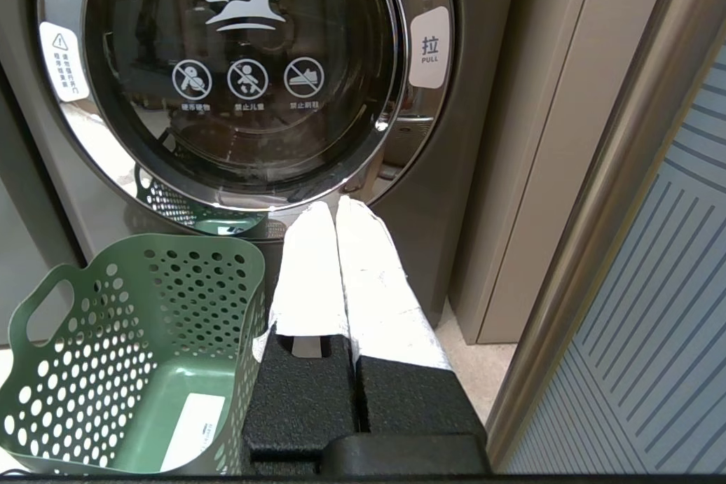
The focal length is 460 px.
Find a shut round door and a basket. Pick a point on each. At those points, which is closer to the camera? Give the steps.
Shut round door: pixel (245, 84), depth ≈ 60.7 cm
Basket: pixel (127, 357), depth ≈ 80.5 cm
Compare the depths: 60.7 < 80.5
Answer: shut round door
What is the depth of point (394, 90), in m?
0.610
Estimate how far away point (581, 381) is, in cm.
35.9
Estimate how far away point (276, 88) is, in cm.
61.0
